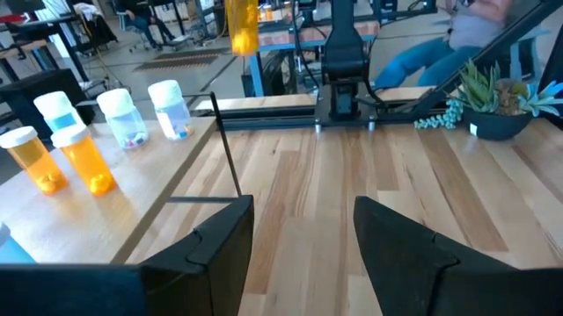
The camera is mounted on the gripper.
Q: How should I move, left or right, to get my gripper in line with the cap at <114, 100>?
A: Left
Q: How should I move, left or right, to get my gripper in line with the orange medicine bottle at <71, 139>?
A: Left
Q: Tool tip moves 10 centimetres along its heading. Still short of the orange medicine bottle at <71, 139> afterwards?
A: Yes
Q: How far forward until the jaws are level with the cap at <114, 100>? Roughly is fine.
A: Around 0.21 metres
